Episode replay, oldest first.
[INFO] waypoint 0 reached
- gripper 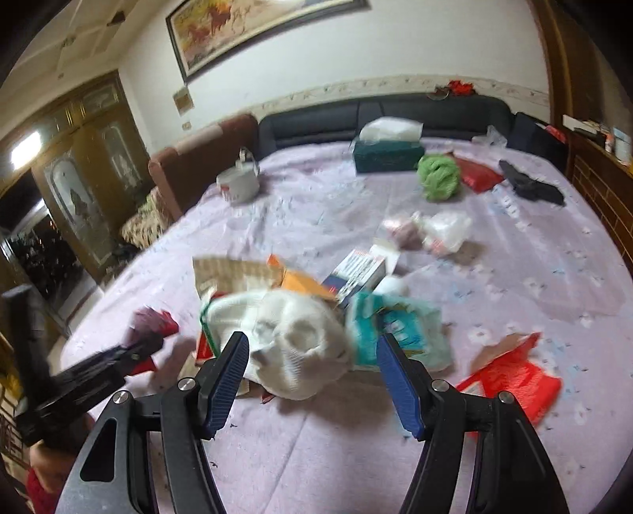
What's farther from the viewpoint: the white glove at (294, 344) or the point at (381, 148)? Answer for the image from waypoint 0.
point at (381, 148)
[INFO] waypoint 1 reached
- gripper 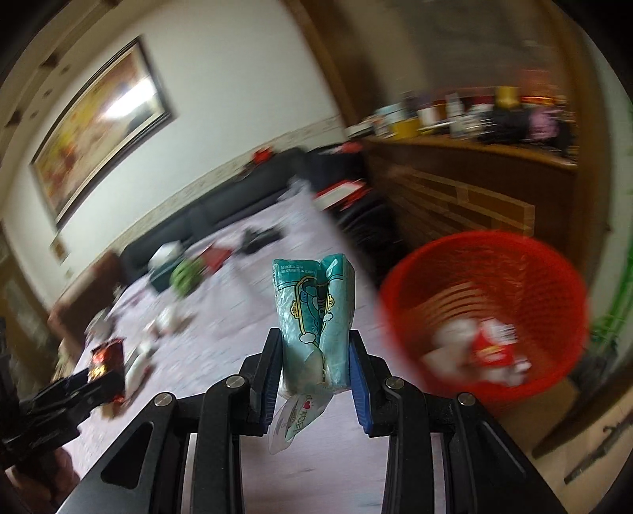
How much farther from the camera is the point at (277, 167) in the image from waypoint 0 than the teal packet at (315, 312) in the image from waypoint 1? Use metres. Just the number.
0.447
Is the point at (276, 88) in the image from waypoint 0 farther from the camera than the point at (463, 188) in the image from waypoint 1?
yes
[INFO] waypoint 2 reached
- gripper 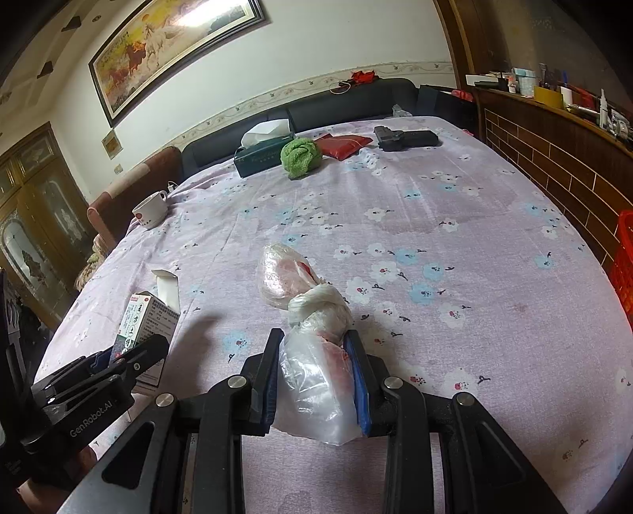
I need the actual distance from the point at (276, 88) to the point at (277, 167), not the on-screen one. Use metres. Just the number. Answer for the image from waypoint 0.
1.585
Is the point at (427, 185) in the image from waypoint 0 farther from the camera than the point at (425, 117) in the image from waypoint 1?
no
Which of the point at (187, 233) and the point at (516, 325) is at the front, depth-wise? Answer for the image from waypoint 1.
point at (516, 325)
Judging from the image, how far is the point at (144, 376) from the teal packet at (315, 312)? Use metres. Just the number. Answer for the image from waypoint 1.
0.400
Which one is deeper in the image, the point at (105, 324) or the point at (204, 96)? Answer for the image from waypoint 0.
point at (204, 96)
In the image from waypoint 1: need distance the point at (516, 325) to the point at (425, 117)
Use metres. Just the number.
0.699
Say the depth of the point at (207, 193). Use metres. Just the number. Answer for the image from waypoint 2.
0.509
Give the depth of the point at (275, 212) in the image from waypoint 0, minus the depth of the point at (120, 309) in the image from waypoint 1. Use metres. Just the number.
-0.209
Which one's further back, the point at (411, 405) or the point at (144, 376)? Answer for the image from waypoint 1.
point at (144, 376)
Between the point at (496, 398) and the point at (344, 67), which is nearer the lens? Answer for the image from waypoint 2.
point at (496, 398)
